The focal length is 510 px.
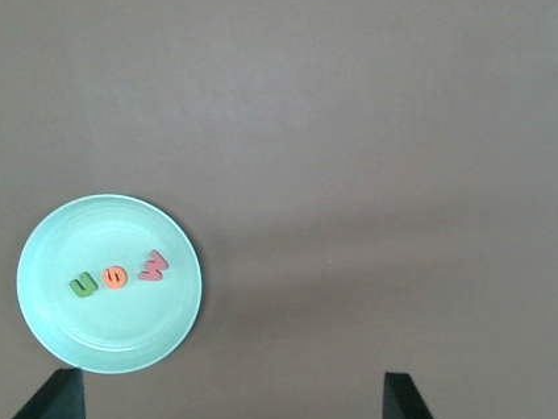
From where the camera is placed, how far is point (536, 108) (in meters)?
0.574

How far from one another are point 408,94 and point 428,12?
92 millimetres

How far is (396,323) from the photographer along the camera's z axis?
59.3 cm

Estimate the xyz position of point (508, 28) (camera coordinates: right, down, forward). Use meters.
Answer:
(0.256, -0.202, 0.563)

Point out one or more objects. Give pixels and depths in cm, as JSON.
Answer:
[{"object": "green plate", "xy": [109, 228], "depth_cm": 56.2}]

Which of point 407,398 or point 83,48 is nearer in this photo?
point 407,398

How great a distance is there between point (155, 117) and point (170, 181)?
7.1 cm

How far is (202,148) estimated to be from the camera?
0.562 metres

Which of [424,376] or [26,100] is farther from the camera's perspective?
[424,376]

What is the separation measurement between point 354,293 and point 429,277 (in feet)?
0.290

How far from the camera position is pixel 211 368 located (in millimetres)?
589

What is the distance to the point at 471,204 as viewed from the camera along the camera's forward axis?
0.583m

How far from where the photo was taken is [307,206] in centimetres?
57.4

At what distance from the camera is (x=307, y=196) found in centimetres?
57.3

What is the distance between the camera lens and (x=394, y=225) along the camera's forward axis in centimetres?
58.1

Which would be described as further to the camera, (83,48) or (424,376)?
(424,376)

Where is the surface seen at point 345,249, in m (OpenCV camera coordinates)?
(0.075, 0.045, 0.582)

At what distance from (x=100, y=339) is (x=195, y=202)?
7.41 inches
